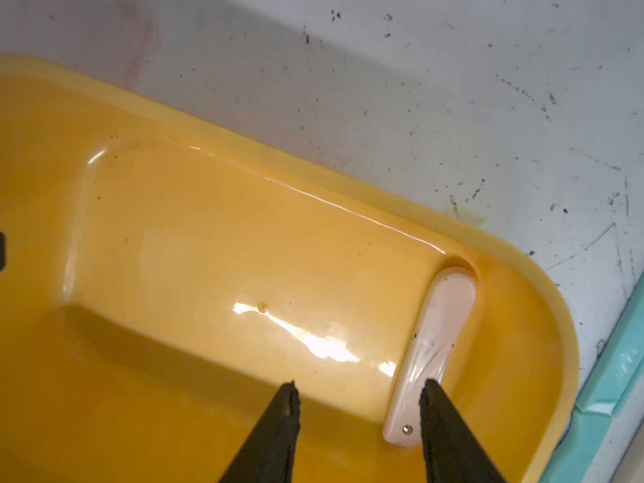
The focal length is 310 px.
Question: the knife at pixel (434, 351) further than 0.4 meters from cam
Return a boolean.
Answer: False

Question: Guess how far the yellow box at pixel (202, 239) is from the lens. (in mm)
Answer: 177 millimeters.

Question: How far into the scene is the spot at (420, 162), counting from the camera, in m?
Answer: 0.154 meters.

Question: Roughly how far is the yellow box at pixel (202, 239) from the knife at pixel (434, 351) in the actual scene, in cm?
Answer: 13.5 centimeters.

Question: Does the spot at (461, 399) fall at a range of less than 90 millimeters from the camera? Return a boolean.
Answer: False

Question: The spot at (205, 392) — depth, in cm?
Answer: 19.5 centimeters.

